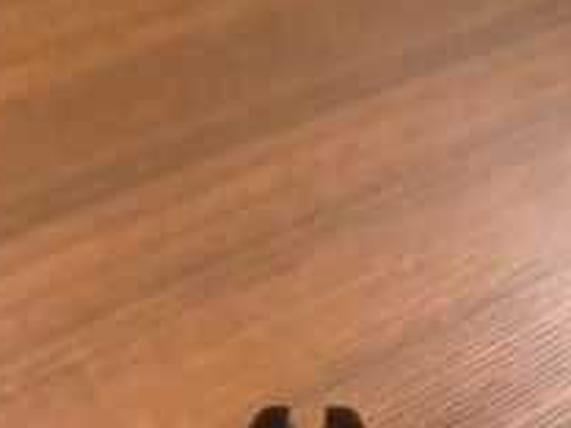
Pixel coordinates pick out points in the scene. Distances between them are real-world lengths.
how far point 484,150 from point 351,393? Roughly 4.7 in
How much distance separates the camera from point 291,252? Roughly 13.8 in
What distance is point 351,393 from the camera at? Roughly 13.3 in
